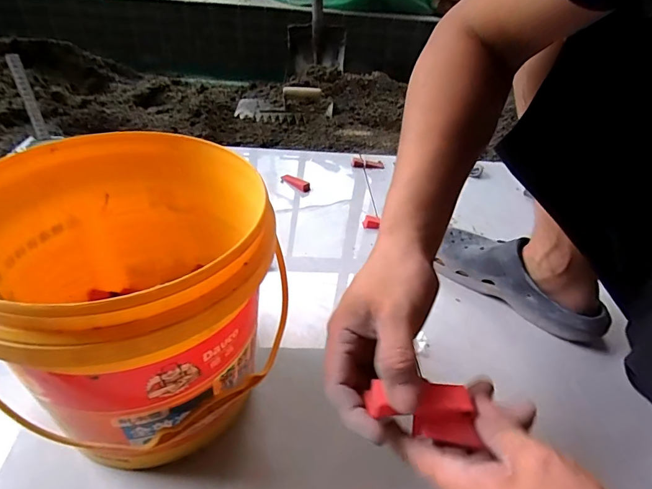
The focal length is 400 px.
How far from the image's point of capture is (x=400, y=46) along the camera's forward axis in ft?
5.680

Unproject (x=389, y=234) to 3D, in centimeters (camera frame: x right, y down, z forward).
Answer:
(4.8, -0.8, 30.8)

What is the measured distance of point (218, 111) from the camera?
1.154 m

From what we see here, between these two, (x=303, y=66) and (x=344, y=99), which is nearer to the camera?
(x=344, y=99)

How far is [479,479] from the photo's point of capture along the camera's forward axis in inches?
9.23

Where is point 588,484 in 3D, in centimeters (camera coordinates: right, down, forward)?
(13.7, 12.5, 21.3)

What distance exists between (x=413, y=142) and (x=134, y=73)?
1361 millimetres

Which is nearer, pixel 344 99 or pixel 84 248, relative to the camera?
pixel 84 248

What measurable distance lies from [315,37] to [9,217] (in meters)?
1.376

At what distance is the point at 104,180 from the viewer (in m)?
0.410

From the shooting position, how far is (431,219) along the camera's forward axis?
0.321 meters

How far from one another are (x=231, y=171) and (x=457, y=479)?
1.009ft

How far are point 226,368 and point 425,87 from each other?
303 mm

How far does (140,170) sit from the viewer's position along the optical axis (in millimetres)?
419

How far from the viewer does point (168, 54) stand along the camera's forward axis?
1513 mm

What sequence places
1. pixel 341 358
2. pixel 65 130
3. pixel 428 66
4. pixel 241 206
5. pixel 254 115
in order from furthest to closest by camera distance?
pixel 254 115 → pixel 65 130 → pixel 241 206 → pixel 428 66 → pixel 341 358

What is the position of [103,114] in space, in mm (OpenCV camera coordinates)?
(-581, -339, 1027)

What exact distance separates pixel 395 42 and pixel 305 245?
1213 millimetres

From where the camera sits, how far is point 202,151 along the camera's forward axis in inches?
15.80

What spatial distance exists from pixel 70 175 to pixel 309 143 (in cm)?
74.0

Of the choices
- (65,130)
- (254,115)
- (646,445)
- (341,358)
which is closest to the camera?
(341,358)

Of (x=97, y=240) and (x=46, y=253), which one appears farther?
(x=97, y=240)

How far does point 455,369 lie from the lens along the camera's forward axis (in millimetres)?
551
